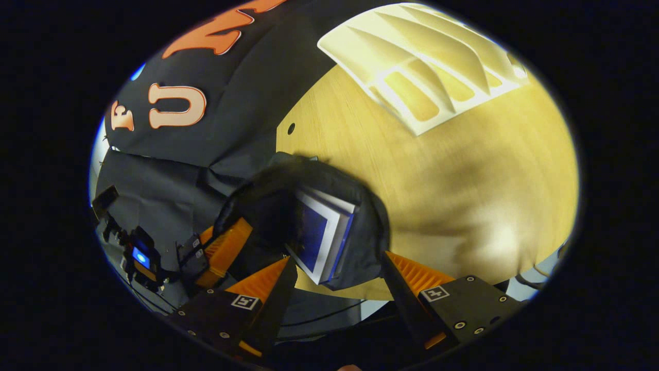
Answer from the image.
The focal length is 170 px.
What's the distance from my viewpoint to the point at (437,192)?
About 7.6 inches.
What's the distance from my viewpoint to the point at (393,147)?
About 10.1 inches.
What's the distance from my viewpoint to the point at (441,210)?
About 7.3 inches.
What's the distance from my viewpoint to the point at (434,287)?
About 3.0 inches.
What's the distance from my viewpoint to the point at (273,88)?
About 18.1 inches.
